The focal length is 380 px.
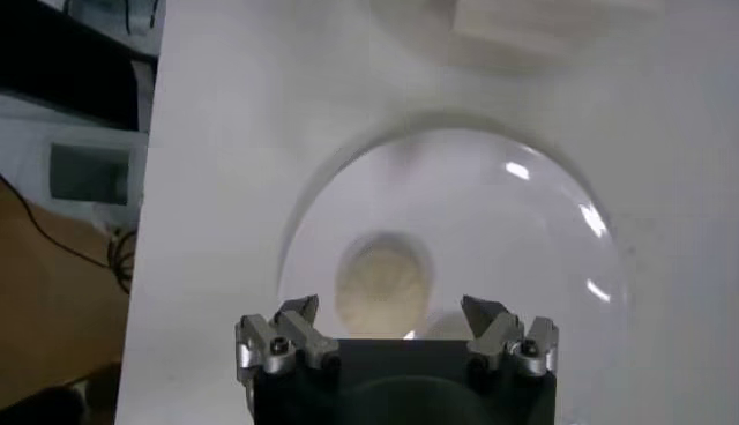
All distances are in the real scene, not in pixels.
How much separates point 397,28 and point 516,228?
227 millimetres

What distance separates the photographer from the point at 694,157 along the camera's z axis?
1.255ft

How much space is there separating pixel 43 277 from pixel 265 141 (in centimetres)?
101.8

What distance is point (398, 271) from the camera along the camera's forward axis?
35.6 centimetres

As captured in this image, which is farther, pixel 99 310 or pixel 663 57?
pixel 99 310

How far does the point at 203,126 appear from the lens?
35.5cm

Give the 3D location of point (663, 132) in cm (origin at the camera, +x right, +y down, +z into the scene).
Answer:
(29.5, -8.3, 38.2)

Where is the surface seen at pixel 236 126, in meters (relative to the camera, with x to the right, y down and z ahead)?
(-0.130, -0.083, 0.356)

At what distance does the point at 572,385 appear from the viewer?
0.359 m

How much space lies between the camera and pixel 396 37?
0.370 m

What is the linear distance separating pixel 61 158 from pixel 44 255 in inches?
11.45

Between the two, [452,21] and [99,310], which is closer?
[452,21]

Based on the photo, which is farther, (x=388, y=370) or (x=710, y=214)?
(x=710, y=214)

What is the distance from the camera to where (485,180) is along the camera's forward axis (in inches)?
14.14

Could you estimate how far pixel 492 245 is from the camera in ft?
1.191

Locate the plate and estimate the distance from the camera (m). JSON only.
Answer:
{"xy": [554, 232], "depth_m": 0.364}

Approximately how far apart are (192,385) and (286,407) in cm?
27.2

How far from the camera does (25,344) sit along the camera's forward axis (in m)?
0.976
